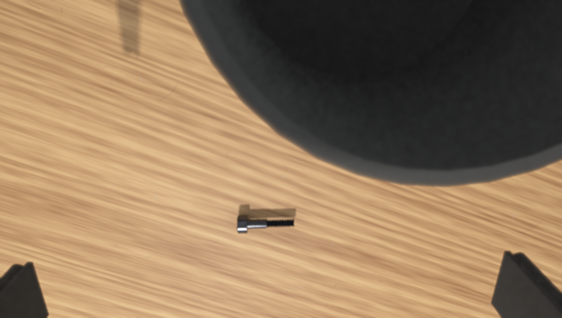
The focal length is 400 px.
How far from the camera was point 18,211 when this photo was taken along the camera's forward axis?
16.5 centimetres

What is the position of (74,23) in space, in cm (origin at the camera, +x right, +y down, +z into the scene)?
(-7.1, -4.7, 13.7)

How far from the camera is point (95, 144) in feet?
0.506

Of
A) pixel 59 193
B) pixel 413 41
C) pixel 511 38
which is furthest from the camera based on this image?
pixel 59 193

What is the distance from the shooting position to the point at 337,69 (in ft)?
0.460

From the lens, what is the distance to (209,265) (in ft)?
0.581

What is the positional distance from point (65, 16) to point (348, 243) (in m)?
0.139

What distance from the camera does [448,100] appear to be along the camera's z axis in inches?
3.88

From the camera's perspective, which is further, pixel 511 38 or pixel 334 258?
pixel 334 258

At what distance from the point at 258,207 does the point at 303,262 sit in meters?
0.034

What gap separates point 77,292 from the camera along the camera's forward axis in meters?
0.182

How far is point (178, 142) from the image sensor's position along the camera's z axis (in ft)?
0.506

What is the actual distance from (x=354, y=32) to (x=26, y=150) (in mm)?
132

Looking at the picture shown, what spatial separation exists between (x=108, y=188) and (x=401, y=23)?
0.421 ft

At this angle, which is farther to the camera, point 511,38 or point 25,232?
point 25,232

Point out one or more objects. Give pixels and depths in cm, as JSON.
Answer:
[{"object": "bolt", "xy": [260, 223], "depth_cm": 16.3}]

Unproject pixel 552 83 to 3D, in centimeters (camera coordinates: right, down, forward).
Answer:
(5.4, -1.5, 7.9)

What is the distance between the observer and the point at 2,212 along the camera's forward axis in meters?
0.165
